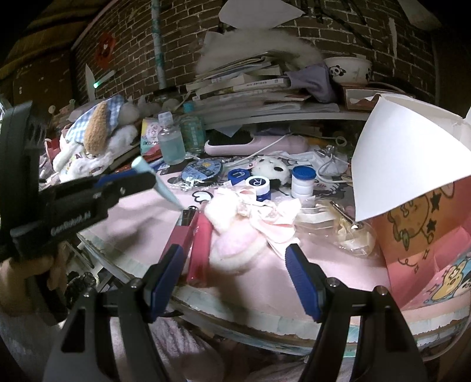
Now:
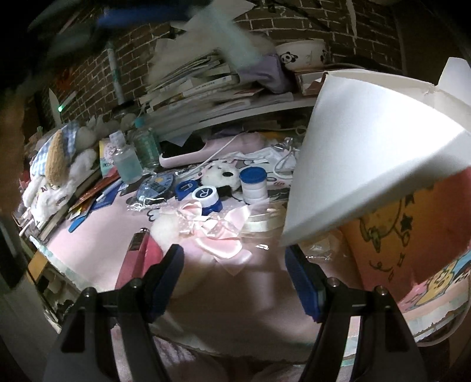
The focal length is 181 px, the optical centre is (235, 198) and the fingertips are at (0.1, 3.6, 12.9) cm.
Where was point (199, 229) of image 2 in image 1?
[256, 213]
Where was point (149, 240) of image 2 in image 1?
[200, 218]
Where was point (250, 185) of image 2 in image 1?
[301, 182]
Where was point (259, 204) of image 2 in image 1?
[307, 200]
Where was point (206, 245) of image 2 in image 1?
[262, 227]
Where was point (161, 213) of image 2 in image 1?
[219, 193]
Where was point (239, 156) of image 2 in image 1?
[284, 155]
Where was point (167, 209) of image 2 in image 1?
[225, 190]
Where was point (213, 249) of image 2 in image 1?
[268, 232]
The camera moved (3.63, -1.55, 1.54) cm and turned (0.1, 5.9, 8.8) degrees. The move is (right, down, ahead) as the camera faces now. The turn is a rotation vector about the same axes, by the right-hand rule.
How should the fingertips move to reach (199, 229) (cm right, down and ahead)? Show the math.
In image 1: (256, 213)
Lens distortion: small
Corrected for the turn = (256, 213) rotated by (-0.1, -5.9, -8.8) degrees = (239, 211)
Disparity in x = 239 − 199 = 40 px
Pixels from centre = 239 − 235 = 4 px
Depth = (focal length × move right − pixels from centre × move ahead) / disparity = (181 × 3.63 − 4 × 1.54) / 40 = (657.03 − 6.16) / 40 = 650.87 / 40 = 16.3 cm
Right of the camera = (x − centre x) × depth / focal length = (199 − 235) × 16.3 / 181 = -3.2 cm
Down from the camera = (y − centre y) × depth / focal length = (229 − 198) × 16.3 / 181 = 2.8 cm
Offset = (right, down, depth) − fingertips = (-3.2, 2.8, 16.3) − (0.1, 3.6, 12.9) = (-3.3, -0.8, 3.4) cm
Between the fingers? no
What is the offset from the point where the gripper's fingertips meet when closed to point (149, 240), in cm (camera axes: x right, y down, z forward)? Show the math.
In image 1: (200, 218)
Lens distortion: too large to triangulate
Depth by eye ≈ 16.7 cm
Right of the camera ≈ -8.8 cm
Down from the camera ≈ 4.3 cm
Offset = (right, down, depth) − fingertips = (-8.8, 4.3, 16.7) − (0.1, 3.6, 12.9) = (-8.9, 0.7, 3.8) cm
Between the fingers? no
